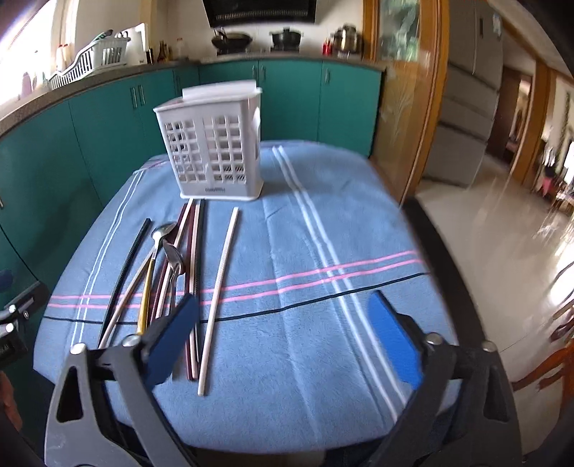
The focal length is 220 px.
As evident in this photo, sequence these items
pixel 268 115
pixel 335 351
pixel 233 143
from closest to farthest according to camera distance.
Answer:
1. pixel 335 351
2. pixel 233 143
3. pixel 268 115

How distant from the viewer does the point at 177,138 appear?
0.258 meters

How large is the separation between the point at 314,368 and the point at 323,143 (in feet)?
5.184

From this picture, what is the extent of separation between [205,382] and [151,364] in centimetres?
11.4

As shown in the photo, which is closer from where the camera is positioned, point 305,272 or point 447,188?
point 305,272

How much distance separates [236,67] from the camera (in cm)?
113.3

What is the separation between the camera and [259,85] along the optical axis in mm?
1226

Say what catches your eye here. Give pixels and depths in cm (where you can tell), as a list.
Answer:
- white chopstick [219, 284]: 21.6 cm
- white slotted utensil holder [212, 151]: 27.1 cm
- black chopstick [126, 266]: 22.6 cm
- wood-framed glass door [405, 90]
- blue striped cloth [323, 287]: 21.8 cm
- silver spoon [161, 234]: 26.1 cm

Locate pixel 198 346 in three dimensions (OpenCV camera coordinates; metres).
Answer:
(-0.076, 0.100, 0.167)

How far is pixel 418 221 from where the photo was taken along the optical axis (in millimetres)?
1086

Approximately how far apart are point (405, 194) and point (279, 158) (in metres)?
0.944

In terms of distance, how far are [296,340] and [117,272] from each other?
0.754 feet

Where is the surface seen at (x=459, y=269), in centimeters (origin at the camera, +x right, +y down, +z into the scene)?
(87.5, 18.0, 83.8)

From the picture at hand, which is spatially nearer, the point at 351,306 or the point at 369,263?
the point at 351,306

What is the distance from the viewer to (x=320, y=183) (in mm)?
357

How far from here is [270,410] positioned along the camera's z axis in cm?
13.0

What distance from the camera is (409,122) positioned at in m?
0.942

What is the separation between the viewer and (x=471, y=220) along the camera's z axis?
1.130m
